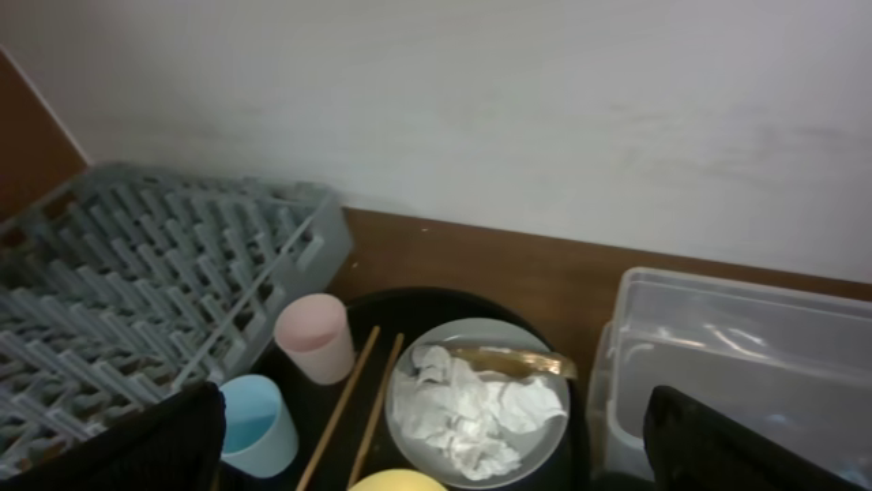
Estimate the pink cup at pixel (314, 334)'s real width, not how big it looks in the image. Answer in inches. 2.8 in
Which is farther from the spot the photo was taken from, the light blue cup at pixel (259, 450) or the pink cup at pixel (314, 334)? the pink cup
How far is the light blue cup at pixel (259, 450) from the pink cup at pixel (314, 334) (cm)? 13.4 cm
